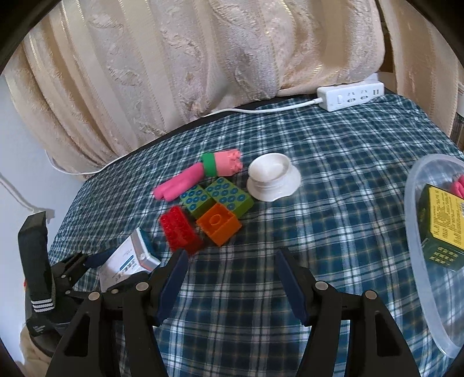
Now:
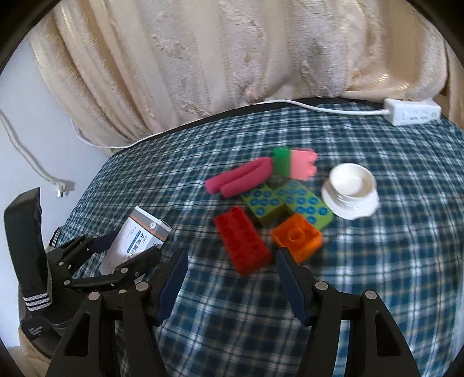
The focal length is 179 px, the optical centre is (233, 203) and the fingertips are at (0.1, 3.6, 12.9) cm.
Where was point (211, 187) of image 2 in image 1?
[158, 194]
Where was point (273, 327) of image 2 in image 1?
[206, 299]
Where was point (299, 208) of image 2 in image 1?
[222, 199]
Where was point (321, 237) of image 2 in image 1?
[236, 219]
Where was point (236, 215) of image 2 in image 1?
[174, 213]
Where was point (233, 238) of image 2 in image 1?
[171, 232]
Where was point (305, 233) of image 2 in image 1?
[222, 216]
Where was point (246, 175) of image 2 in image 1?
[183, 180]
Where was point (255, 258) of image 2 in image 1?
[186, 243]
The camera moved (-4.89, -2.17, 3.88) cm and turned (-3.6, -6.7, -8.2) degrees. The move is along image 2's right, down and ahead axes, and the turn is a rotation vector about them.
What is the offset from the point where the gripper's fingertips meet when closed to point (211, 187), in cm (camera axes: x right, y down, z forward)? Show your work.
Match in image 1: (158, 194)
Lens distortion: too large to triangulate
Estimated depth ≈ 20.3 cm
Right of the camera = (x - centre x) × depth / focal length = (211 - 233) × 20.3 / 179 = -2.5 cm
Down from the camera = (y - centre y) × depth / focal length = (187 - 203) × 20.3 / 179 = -1.8 cm
From the fingertips = (right, down, depth) - fingertips = (-2.5, -1.8, 20.3) - (0.1, 3.6, 12.9) = (-2.6, -5.4, 7.4) cm
Between the fingers? no
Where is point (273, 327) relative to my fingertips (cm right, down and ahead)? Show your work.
Match in image 1: (206, 299)
Lens distortion: too large to triangulate
Estimated depth ≈ 11.4 cm
Right of the camera ≈ 3.1 cm
Down from the camera ≈ 9.7 cm
From the fingertips = (right, down, depth) - fingertips = (3.1, 9.7, 11.4) - (0.1, 3.6, 12.9) = (3.0, 6.1, -1.5) cm
Between the fingers? no
